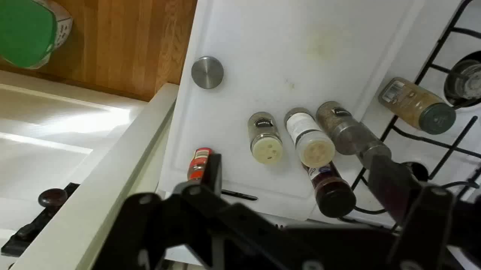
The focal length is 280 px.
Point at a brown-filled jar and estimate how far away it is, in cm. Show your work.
Position in the image: (416, 105)
Edge pixels: (384, 88), (451, 125)
Size in pixels = √((451 - 384)² + (125 - 88)²) = 77 px
True size ≈ 10.7 cm
Depth = focal length · true size / size in pixels = 280 · 10.7 / 77 = 38.9 cm
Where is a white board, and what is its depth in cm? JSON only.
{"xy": [304, 51], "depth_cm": 38.9}
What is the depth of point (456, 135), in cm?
49.8
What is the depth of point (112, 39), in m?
1.280
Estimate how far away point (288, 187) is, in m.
0.493
